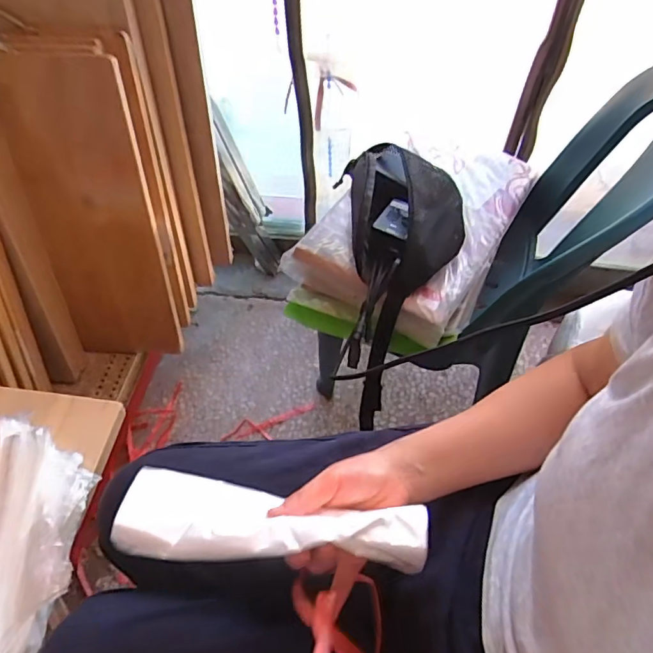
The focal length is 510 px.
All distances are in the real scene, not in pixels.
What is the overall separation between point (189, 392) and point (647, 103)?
897mm

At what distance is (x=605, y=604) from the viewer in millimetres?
254

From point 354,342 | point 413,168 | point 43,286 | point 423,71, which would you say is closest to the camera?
point 354,342

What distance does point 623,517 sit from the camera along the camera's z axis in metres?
0.255

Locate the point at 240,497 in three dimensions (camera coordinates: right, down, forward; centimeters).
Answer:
(-7.0, 13.9, 41.1)

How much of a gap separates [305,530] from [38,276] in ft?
2.055

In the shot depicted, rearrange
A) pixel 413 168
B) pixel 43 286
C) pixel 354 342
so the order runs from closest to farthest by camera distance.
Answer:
pixel 354 342 < pixel 413 168 < pixel 43 286

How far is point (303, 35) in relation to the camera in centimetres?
75.4

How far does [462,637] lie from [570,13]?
0.780 metres

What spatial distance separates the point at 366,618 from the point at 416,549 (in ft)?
0.382

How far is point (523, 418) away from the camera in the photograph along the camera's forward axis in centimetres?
44.8

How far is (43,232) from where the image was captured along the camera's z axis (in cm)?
74.3

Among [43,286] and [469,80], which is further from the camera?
[469,80]

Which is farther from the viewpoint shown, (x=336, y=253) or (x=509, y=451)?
(x=336, y=253)

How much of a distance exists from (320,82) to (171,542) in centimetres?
73.5

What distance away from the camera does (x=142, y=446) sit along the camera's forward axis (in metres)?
0.998

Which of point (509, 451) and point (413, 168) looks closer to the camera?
point (509, 451)

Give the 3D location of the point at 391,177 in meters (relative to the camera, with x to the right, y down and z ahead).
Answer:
(0.094, -0.216, 0.733)

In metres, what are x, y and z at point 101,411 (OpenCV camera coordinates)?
(-0.270, 0.102, 0.607)

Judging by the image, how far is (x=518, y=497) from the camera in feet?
1.403

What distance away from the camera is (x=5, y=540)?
0.465 metres

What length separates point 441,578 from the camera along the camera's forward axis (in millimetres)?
406

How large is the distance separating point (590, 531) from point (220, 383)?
2.804ft
